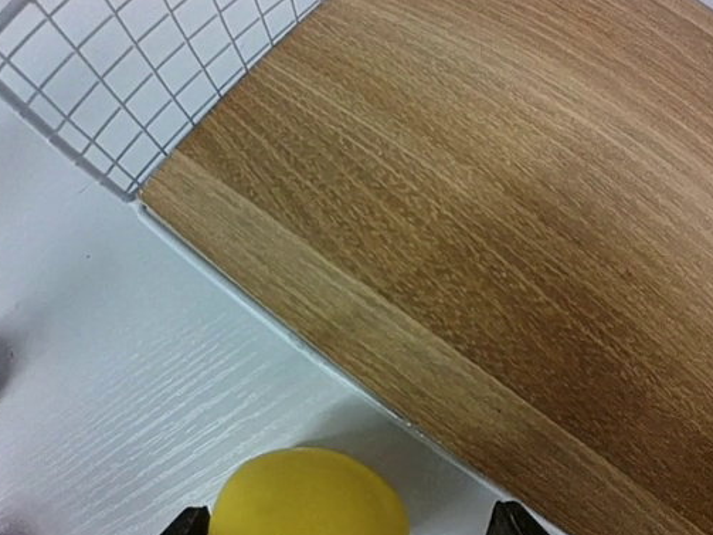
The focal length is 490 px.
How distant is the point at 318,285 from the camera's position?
123 mm

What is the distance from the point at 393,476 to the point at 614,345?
65 mm

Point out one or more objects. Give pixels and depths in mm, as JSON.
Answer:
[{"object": "yellow round toy", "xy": [309, 531], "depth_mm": 73}, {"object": "bottom board", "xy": [549, 227], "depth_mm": 119}]

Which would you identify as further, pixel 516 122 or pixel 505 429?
pixel 516 122

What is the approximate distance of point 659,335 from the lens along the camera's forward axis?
0.351 ft

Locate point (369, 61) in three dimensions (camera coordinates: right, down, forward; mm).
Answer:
(4, -64, 142)

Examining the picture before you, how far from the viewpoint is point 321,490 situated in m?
0.080

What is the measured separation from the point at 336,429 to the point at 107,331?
79mm

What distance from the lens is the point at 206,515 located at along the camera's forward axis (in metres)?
0.088

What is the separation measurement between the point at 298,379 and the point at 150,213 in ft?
0.225

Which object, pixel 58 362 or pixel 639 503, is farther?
pixel 58 362

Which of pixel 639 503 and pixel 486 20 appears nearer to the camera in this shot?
pixel 639 503

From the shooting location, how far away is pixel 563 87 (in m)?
0.132

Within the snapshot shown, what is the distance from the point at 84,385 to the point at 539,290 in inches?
5.41

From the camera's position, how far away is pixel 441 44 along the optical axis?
14.2cm

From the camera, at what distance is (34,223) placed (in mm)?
158

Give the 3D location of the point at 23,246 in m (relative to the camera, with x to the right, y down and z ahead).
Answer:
(-0.127, -0.009, 0.156)

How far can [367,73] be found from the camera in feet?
0.463
